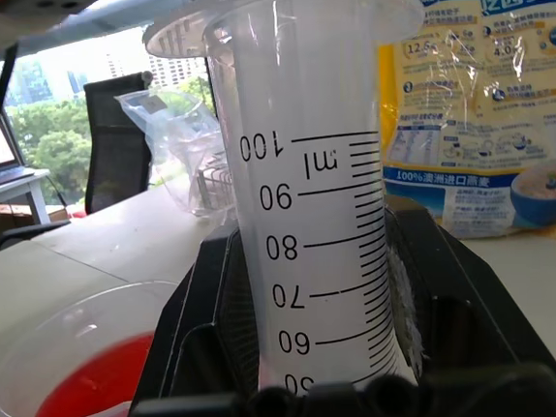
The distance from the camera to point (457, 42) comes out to 342 millimeters.
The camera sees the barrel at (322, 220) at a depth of 73 millimeters.
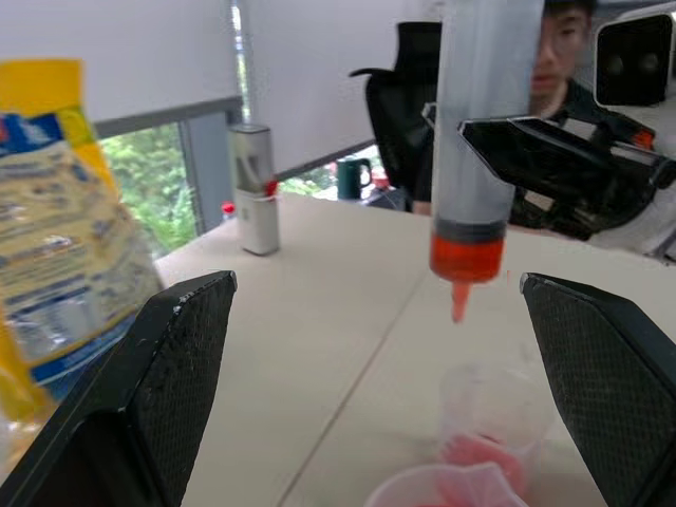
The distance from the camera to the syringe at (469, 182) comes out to 190 millimeters.
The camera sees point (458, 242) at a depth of 204 millimeters.
